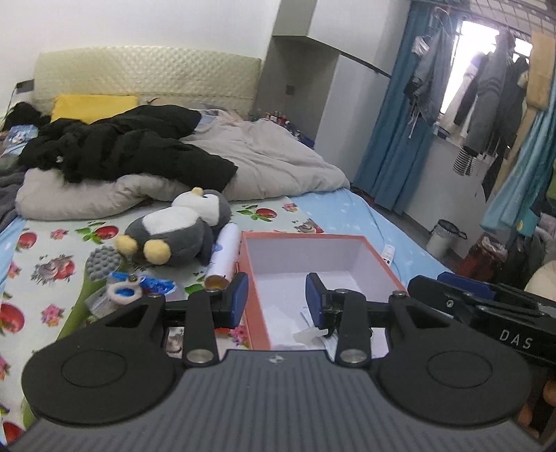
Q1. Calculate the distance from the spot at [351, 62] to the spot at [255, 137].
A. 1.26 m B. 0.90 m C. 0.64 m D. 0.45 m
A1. A

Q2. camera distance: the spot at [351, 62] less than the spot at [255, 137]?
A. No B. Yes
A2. A

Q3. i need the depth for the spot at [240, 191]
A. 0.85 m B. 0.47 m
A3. A

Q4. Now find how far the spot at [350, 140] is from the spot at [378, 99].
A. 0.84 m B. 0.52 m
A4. B

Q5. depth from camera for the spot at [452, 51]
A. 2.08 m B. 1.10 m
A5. B

